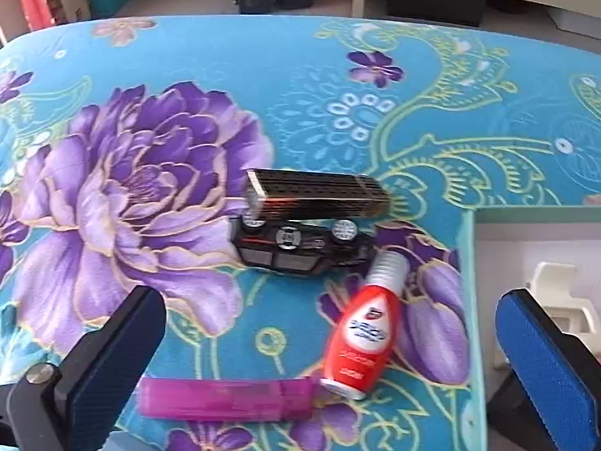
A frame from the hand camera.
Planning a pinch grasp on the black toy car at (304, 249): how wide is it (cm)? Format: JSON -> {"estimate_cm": 2.5}
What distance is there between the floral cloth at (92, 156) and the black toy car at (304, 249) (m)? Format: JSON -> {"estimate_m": 0.176}
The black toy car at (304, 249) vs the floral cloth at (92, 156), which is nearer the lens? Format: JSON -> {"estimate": "black toy car"}
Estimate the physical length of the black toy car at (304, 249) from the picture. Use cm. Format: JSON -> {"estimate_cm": 6.7}
